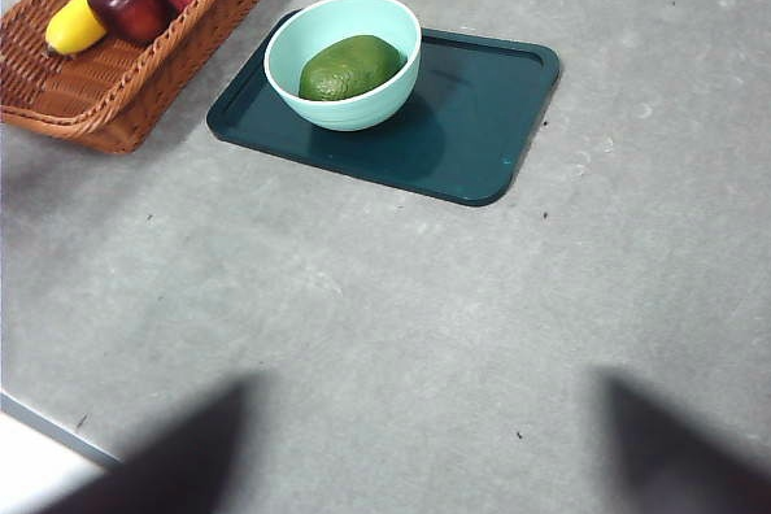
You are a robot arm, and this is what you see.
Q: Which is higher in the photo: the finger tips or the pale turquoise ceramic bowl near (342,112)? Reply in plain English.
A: The pale turquoise ceramic bowl near (342,112) is higher in the photo.
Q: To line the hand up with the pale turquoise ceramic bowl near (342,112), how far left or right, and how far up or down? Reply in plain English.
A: 5.9 cm left and 1.0 cm up in the end effector's frame.
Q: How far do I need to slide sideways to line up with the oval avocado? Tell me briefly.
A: It comes to 5.8 cm left.
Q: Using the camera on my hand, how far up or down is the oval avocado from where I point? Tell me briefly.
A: Moving 3.7 cm up aligns it.
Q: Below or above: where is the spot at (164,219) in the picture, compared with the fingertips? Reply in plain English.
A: The spot at (164,219) appears above the fingertips in the picture.
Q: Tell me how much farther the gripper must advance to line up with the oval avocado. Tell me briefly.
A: It's 35.1 cm.
